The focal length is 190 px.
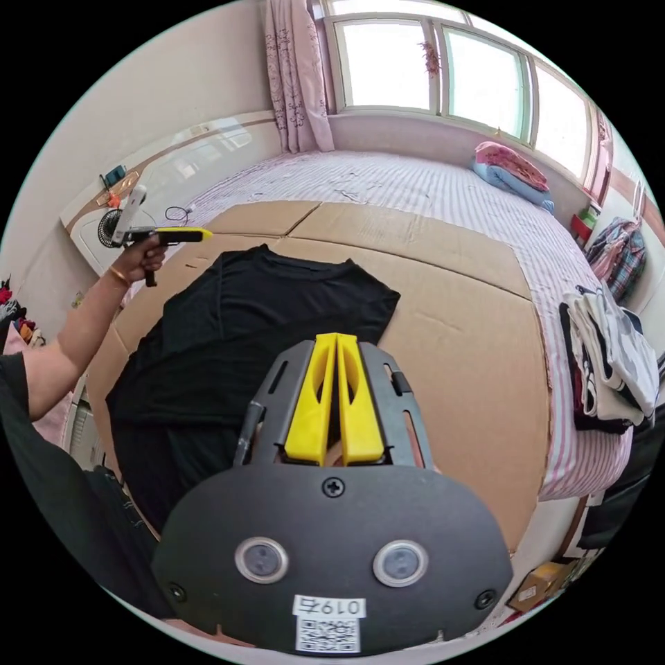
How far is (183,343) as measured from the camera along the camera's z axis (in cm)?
37.2

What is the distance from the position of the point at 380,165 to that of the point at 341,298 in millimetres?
1545

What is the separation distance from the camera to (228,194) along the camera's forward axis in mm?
1111

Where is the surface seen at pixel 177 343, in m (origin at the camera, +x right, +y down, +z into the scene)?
(-0.376, 0.018, 0.376)

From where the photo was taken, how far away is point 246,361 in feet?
1.108

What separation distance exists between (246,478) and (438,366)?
342 millimetres

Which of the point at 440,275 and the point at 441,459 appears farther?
the point at 440,275

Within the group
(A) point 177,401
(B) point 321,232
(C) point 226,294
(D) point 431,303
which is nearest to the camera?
(A) point 177,401

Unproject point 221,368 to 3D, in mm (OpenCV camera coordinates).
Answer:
(-215, 62, 330)

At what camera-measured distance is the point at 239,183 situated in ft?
4.062

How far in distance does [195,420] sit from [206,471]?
0.089 m

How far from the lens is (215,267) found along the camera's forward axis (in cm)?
51.9

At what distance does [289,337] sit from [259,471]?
1.053 ft

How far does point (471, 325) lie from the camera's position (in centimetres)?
35.0

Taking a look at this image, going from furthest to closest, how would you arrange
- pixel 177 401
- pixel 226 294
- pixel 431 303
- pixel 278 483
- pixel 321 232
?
pixel 321 232 → pixel 226 294 → pixel 431 303 → pixel 177 401 → pixel 278 483

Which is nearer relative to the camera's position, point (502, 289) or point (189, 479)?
point (189, 479)

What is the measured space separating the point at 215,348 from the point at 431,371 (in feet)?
1.366

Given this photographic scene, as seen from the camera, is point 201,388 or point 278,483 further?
point 201,388

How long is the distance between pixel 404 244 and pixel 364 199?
47.3 cm

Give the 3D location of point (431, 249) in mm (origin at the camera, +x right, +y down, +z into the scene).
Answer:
(282, -252, 493)

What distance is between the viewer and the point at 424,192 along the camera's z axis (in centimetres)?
81.3

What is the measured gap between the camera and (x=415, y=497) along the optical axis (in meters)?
0.040

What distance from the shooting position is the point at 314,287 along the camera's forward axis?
1.419 ft
